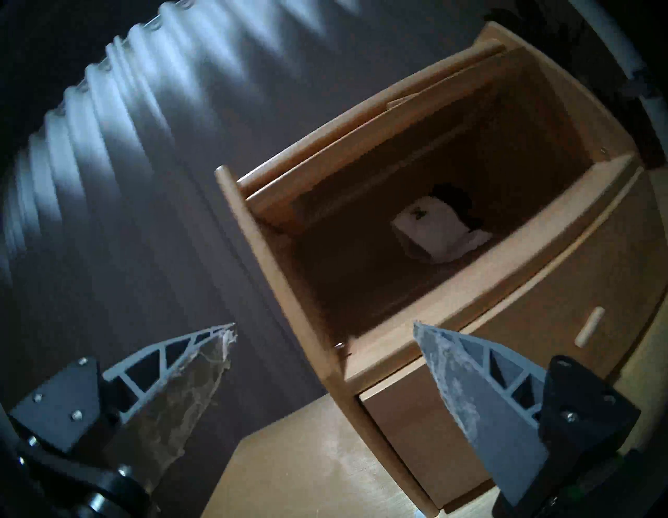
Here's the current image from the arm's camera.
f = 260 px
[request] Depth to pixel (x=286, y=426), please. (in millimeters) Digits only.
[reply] 506
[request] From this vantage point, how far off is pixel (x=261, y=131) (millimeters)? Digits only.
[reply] 1101
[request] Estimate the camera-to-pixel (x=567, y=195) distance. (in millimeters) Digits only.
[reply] 232
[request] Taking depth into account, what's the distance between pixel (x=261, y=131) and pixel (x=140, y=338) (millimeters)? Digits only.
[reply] 1093
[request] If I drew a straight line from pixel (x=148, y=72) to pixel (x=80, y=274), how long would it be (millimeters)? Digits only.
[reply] 1119
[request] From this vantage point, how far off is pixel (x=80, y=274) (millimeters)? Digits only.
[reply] 1074
